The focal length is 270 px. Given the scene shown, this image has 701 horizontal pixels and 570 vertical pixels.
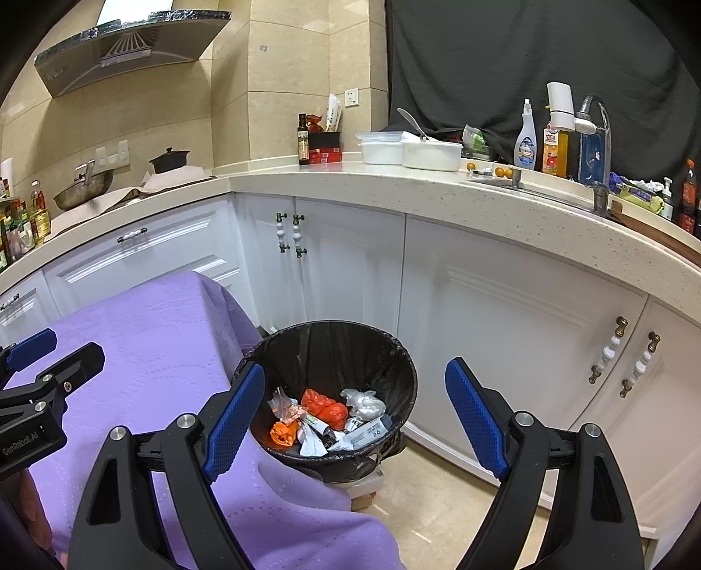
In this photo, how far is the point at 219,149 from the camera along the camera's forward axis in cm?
113.9

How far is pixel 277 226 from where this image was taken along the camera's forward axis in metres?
0.772

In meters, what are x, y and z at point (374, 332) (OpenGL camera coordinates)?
(0.033, -0.063, -0.455)

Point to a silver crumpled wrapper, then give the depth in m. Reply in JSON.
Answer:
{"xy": [366, 403], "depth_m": 0.454}

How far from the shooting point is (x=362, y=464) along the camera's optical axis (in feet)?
0.856

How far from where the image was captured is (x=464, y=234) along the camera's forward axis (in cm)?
39.0

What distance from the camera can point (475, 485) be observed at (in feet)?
2.062

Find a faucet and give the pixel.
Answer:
[607, 136]

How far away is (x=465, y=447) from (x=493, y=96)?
1125 millimetres

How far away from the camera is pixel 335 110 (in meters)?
1.034

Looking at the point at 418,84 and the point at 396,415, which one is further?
the point at 418,84

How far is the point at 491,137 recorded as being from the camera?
712 mm

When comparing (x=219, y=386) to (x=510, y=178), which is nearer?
(x=219, y=386)

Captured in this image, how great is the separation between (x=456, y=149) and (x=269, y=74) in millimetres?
885

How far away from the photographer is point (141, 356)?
28.4 centimetres

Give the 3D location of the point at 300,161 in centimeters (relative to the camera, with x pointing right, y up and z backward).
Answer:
(-23.4, 57.4, -103.9)

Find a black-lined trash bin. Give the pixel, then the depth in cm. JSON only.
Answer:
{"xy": [386, 346], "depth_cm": 44.1}

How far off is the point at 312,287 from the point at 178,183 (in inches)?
26.50

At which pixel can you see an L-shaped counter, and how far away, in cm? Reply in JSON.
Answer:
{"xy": [438, 193], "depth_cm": 36.7}

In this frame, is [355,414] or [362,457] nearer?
[362,457]

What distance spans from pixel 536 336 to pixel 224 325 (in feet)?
1.951
